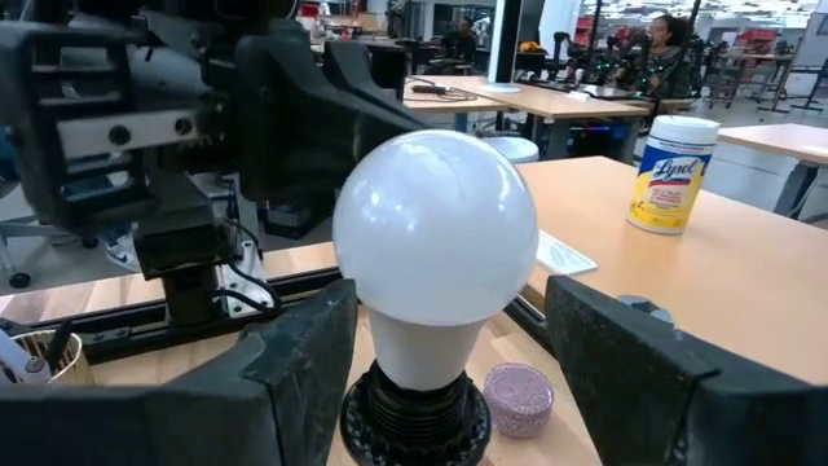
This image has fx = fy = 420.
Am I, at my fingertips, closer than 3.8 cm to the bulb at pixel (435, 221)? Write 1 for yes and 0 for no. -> 1
